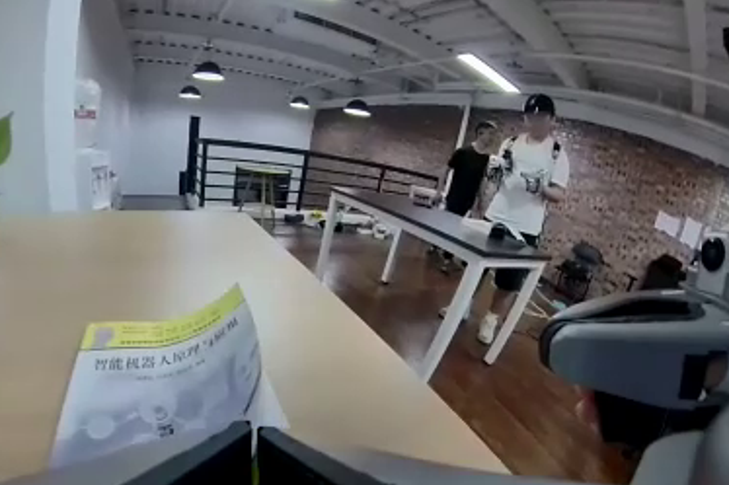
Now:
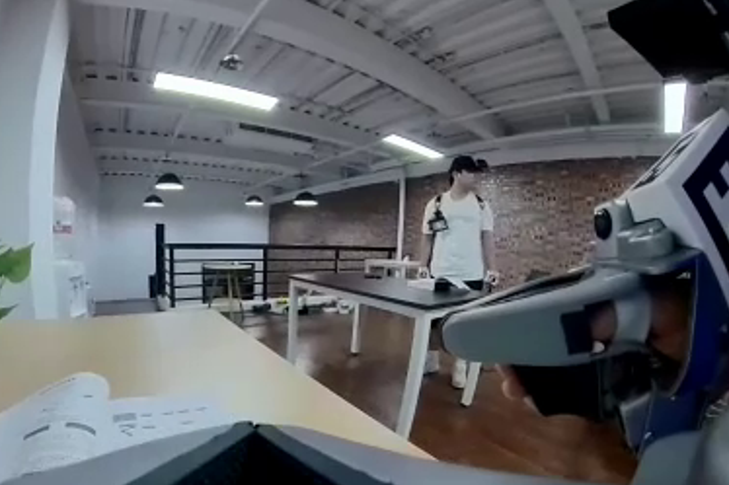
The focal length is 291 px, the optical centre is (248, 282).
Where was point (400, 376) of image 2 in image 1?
[430, 317]
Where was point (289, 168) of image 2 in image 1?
[344, 71]
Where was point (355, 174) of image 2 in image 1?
[417, 90]
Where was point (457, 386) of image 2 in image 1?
[483, 341]
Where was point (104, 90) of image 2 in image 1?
out of view
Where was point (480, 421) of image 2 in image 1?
[497, 382]
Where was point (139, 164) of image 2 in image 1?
[177, 51]
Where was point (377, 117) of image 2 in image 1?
[453, 31]
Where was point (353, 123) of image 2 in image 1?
[425, 32]
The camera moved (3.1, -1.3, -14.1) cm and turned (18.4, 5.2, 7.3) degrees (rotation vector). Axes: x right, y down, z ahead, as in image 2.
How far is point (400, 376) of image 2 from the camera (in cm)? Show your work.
Match in image 1: (430, 317)
Lens distortion: too large to triangulate
Depth by eye ≈ 212.3 cm
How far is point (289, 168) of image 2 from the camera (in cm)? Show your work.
Match in image 1: (344, 71)
Lens distortion: too large to triangulate
Depth by eye ≈ 529.9 cm
